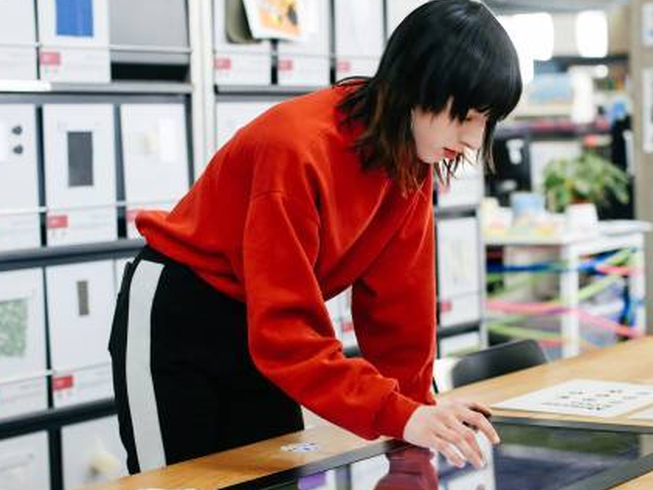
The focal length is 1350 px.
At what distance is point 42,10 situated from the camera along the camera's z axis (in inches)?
128

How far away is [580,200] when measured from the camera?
8.87m

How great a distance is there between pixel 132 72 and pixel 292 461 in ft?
5.34

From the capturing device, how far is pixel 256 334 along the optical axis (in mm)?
2000

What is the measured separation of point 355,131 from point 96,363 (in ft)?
5.01

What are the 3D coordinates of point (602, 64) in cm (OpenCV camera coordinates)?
(248, -162, 1206)

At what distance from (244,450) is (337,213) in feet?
1.36

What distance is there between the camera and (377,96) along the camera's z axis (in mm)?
2065

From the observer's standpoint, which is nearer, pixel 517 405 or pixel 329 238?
pixel 329 238

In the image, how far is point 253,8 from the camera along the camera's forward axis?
3.64 m

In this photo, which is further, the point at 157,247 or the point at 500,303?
the point at 500,303

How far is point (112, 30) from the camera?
3.40 meters

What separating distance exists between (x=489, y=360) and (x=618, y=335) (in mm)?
4354

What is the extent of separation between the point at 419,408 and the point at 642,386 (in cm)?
88

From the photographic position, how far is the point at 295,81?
12.7 feet

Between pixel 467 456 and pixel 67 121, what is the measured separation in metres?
1.77

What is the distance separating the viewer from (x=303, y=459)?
2.10 m

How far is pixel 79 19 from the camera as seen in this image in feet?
10.9

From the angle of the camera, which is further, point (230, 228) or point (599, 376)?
point (599, 376)

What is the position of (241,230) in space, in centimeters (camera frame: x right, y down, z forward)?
(-13, -2, 214)

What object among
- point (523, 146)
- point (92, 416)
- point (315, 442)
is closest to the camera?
point (315, 442)

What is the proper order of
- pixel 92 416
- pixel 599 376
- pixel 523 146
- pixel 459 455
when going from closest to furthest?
pixel 459 455 → pixel 599 376 → pixel 92 416 → pixel 523 146

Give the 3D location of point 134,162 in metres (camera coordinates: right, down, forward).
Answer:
(-0.49, -0.21, 3.47)
